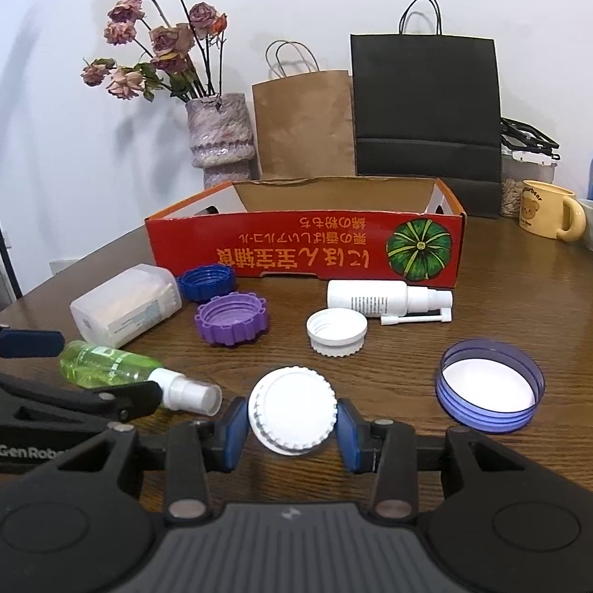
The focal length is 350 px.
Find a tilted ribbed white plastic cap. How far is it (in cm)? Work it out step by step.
Pixel: (291, 414)
Edge pixels: (292, 367), (292, 455)
Apparent span = 455 - 367 = 88 px
Real span ≈ 3.7 cm
Depth = focal length · real span / apparent span = 350 · 3.7 / 88 = 14.7 cm
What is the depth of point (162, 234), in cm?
36.1
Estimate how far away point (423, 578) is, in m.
0.039
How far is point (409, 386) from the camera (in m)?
0.205
